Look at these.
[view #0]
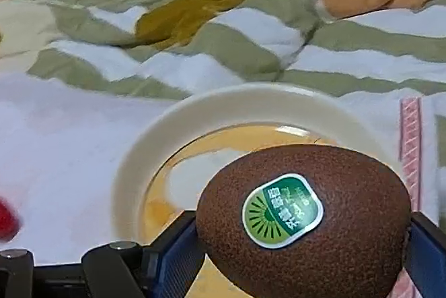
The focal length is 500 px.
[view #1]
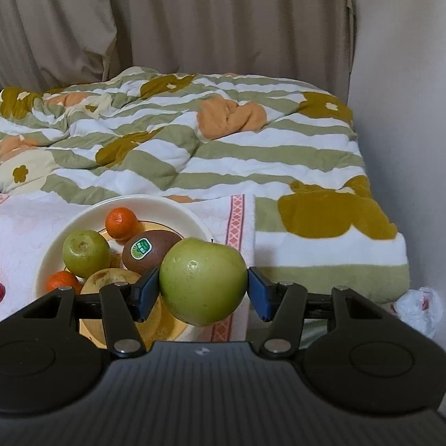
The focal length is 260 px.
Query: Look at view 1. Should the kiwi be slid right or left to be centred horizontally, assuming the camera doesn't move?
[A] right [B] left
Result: A
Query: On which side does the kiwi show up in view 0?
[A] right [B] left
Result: A
